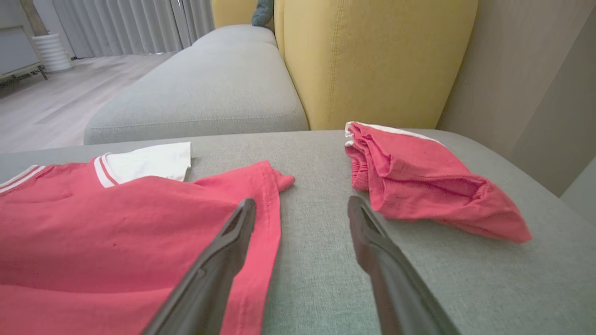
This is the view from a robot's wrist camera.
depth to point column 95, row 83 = 2.03 m
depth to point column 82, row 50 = 3.01 m
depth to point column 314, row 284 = 0.18 m
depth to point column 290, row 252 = 0.20 m
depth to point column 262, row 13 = 1.98 m
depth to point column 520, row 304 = 0.17 m
